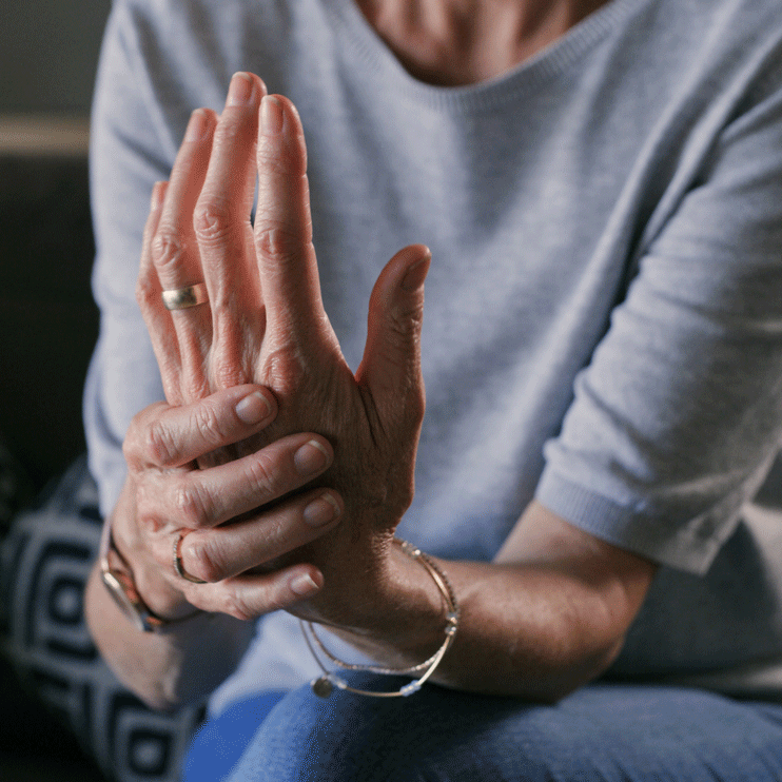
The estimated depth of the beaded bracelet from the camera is forty-five centimetres.
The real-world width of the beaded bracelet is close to six centimetres.
